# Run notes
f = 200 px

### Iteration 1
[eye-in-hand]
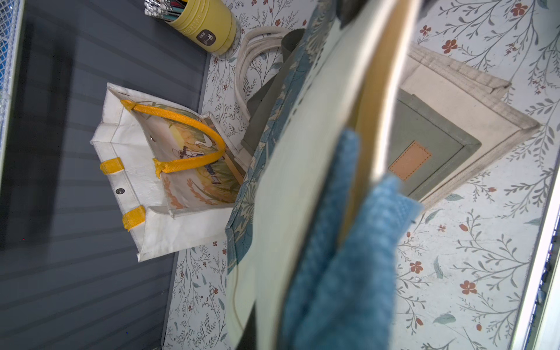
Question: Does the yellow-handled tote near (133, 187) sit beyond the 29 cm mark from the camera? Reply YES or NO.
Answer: YES


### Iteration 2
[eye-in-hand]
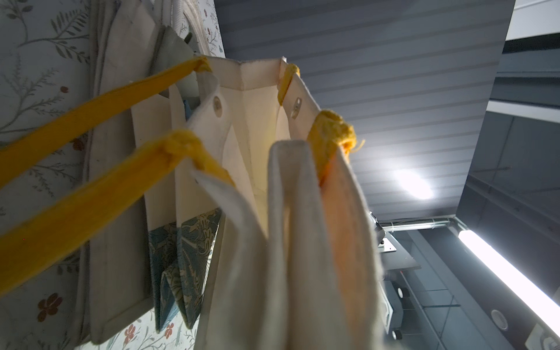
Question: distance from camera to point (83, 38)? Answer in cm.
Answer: 20.0 cm

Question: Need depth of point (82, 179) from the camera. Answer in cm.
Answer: 18.7 cm

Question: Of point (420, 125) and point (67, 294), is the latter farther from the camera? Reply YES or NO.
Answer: NO


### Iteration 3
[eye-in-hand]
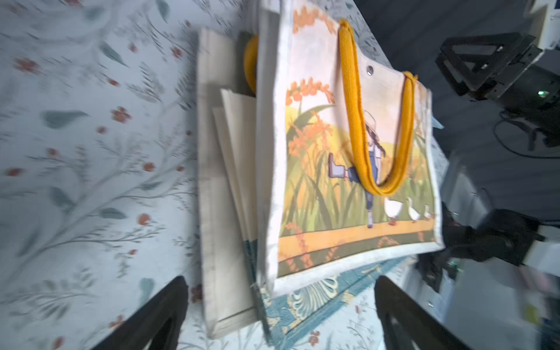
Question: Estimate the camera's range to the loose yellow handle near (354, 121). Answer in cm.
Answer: 21.6 cm

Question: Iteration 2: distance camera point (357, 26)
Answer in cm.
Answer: 65.2 cm

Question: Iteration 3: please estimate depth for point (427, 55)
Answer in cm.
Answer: 52.8 cm

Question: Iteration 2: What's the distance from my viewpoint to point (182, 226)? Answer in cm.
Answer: 22.2 cm

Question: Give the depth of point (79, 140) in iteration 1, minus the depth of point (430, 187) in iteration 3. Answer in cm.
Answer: 8.5 cm

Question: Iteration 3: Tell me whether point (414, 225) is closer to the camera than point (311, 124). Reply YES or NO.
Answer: NO

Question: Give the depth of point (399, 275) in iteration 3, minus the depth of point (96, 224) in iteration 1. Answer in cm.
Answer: -8.6 cm

